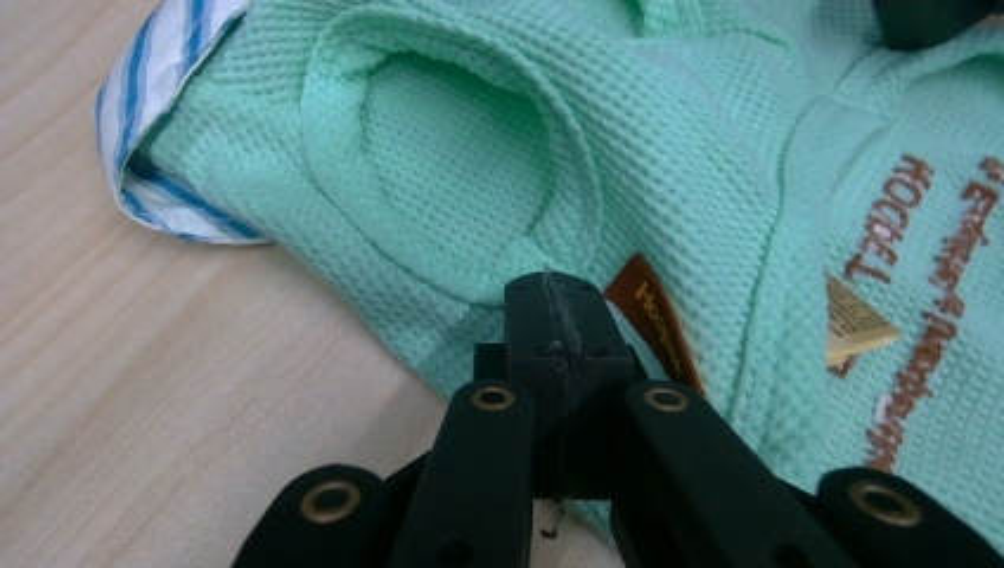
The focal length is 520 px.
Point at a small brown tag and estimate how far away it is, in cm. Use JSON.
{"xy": [635, 292], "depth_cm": 9.4}
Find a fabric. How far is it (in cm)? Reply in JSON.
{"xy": [458, 145], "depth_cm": 11.1}
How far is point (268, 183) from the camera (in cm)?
11.6
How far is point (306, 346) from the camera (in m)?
0.11
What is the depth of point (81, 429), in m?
0.10
